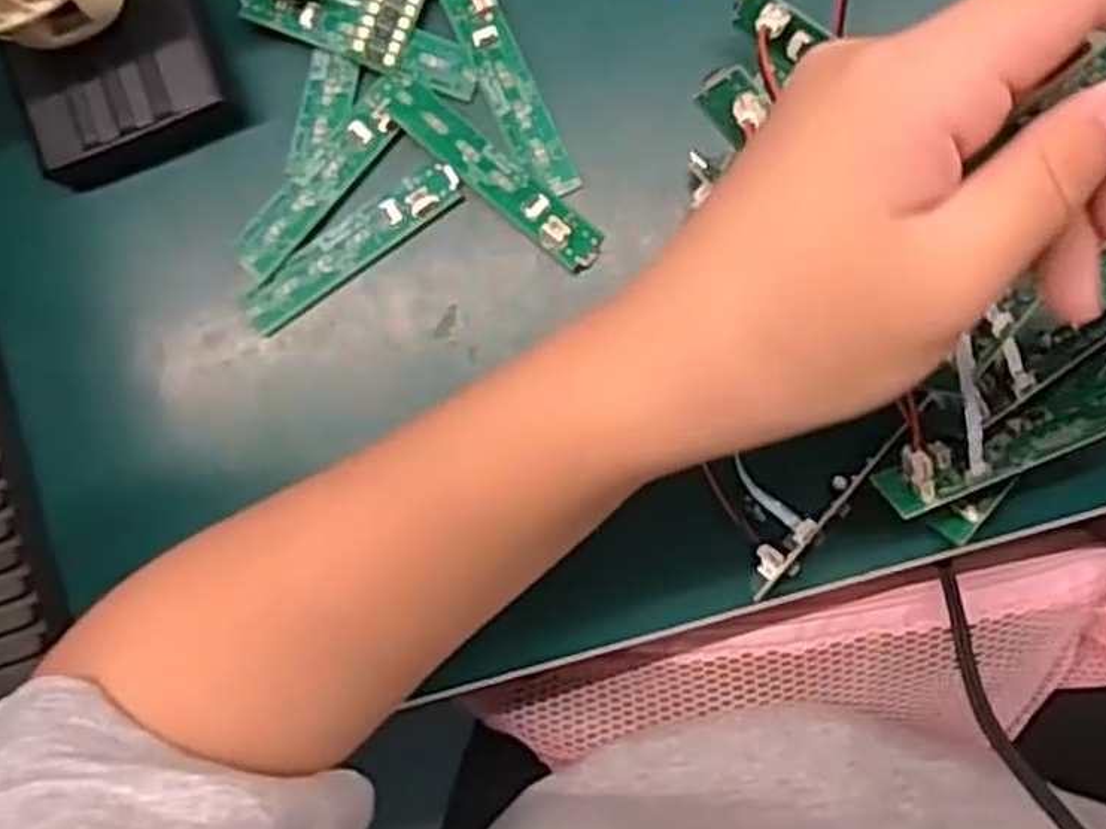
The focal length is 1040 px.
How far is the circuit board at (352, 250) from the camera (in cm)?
35.1
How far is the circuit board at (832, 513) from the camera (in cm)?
32.6
